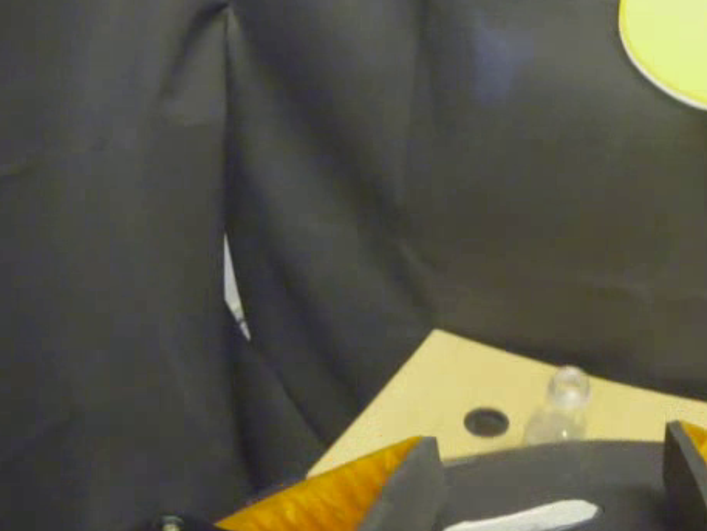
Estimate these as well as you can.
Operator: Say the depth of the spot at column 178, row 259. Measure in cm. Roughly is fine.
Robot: 79 centimetres.
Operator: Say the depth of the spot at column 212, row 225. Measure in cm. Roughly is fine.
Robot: 82 centimetres.
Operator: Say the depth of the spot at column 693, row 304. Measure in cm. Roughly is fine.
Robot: 54 centimetres.
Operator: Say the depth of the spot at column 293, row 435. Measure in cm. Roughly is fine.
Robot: 114 centimetres.
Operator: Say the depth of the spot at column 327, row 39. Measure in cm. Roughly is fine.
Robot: 64 centimetres.
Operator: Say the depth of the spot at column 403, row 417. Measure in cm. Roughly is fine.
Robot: 65 centimetres.
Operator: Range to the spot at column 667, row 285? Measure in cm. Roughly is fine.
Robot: 55 centimetres.
